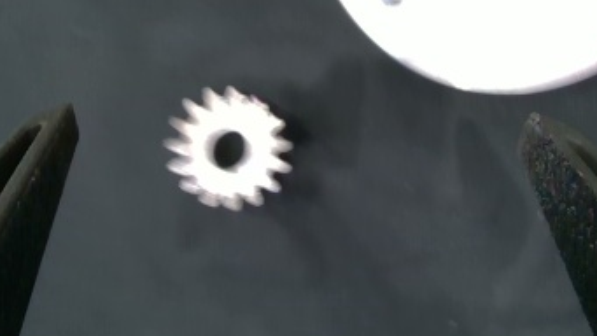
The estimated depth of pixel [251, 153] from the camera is 20.0 centimetres.
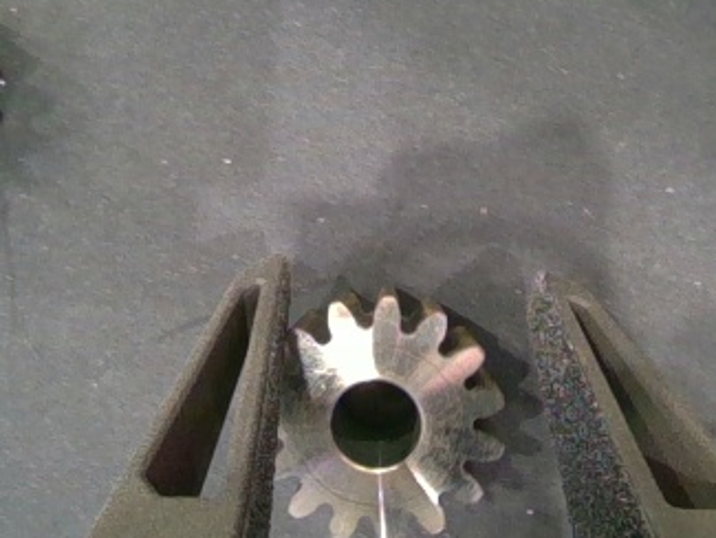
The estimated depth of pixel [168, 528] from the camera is 7.2 centimetres.
